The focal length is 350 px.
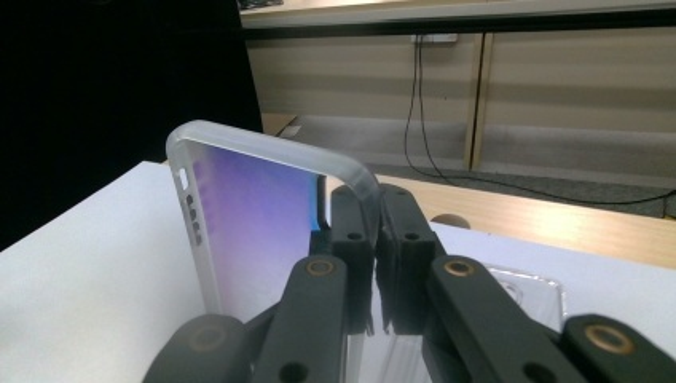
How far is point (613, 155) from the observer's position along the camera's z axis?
1533 millimetres

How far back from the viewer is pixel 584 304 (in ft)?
0.972

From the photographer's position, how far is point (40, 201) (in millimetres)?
845

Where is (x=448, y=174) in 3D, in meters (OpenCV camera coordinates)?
(0.527, -0.076, 1.642)

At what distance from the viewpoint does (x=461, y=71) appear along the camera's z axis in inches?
52.79

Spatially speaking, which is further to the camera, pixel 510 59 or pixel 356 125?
pixel 356 125

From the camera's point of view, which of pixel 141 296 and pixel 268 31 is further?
pixel 268 31

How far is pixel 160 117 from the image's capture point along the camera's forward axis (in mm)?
1162

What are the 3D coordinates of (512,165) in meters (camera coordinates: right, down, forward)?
(0.814, -0.119, 1.606)

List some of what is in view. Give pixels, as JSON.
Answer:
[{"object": "clear box", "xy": [542, 291]}, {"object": "case", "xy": [247, 224]}]

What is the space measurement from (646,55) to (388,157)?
1.051 meters

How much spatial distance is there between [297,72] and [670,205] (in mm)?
1598

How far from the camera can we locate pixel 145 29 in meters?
1.112

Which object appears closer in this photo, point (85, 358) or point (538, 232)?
point (85, 358)

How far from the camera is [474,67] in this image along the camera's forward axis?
1.318 metres

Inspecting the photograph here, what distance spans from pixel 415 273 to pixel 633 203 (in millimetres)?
1688

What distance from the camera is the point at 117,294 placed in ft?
1.257

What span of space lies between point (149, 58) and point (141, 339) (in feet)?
3.510
